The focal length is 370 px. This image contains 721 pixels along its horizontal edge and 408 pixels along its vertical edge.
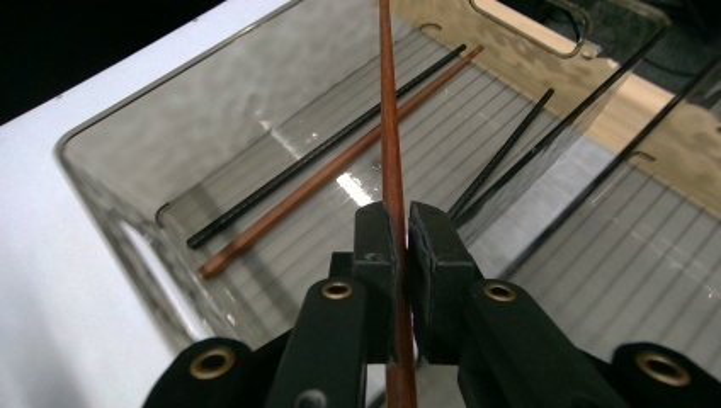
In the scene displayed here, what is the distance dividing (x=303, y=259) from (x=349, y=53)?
0.150 metres

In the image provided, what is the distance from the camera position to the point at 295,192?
22.7 centimetres

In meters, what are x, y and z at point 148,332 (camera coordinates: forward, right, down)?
(0.202, -0.116, 0.071)

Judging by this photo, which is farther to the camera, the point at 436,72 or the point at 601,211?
the point at 436,72

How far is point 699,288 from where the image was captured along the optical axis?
19.0 centimetres

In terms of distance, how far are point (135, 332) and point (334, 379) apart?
0.202 metres

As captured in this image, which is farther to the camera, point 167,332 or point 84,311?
point 84,311

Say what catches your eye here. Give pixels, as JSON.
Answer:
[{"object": "brown chopstick", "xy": [390, 111]}]

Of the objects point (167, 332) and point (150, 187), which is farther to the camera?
point (150, 187)

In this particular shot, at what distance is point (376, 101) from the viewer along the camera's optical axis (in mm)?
263

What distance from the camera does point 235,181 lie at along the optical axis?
0.793 feet

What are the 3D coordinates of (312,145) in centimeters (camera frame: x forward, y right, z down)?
(25.0, -3.2, -4.0)

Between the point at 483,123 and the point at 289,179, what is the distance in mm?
135

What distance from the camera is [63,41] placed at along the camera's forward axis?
0.318 m

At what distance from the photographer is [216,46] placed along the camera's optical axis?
0.196m

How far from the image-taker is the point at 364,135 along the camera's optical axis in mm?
249

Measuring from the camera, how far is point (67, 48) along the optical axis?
31.8 cm

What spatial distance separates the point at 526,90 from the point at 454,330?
23.3 centimetres
